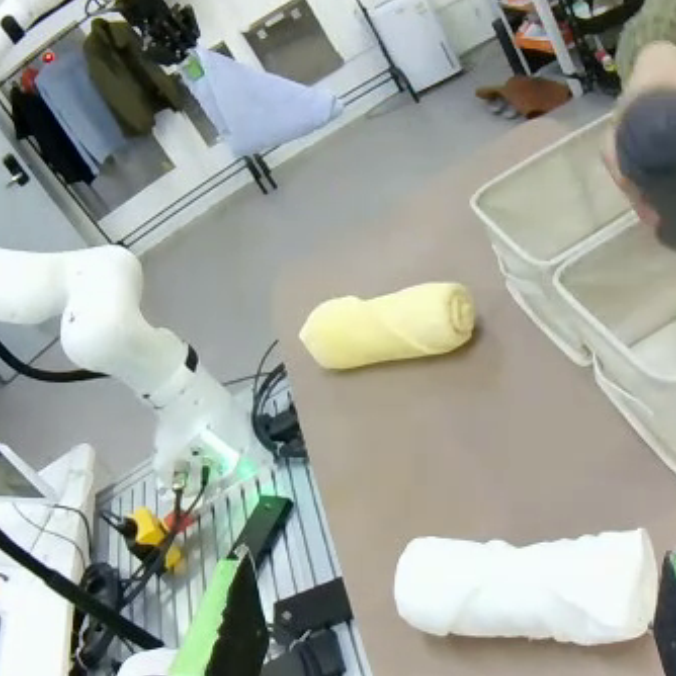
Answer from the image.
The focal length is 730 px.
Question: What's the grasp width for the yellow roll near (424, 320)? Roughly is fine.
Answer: 8cm.

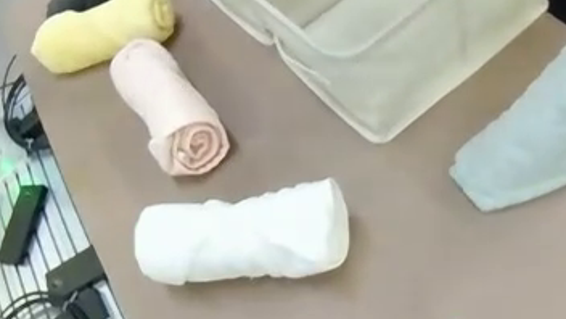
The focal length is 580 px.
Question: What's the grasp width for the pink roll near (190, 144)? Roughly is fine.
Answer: 7cm.

